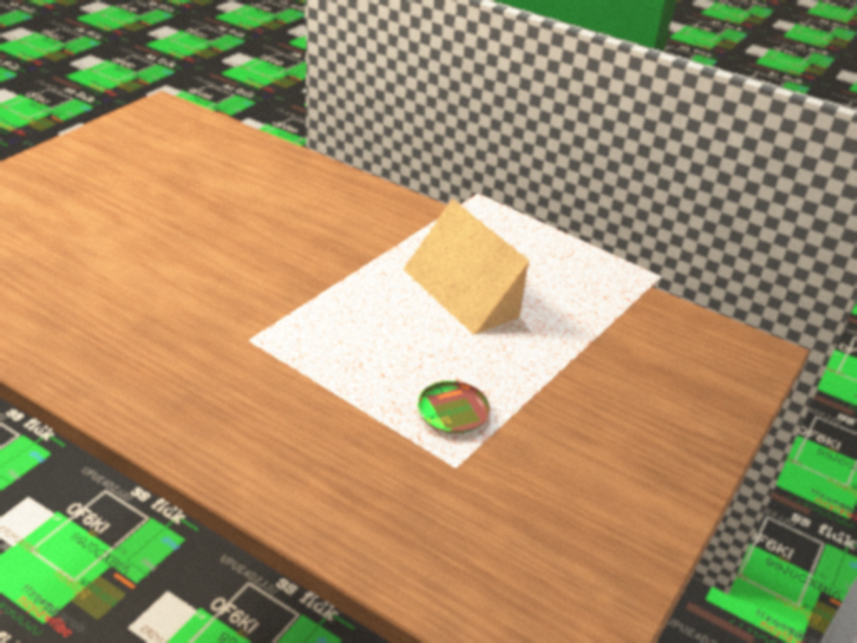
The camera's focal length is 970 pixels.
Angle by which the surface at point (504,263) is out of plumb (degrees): 40
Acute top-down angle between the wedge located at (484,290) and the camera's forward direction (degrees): 38
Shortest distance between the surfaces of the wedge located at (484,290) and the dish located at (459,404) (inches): 3
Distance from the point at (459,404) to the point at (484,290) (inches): 6
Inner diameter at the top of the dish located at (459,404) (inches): 3
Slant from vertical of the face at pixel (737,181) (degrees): 0
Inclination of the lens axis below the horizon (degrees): 38
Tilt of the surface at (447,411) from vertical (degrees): 90
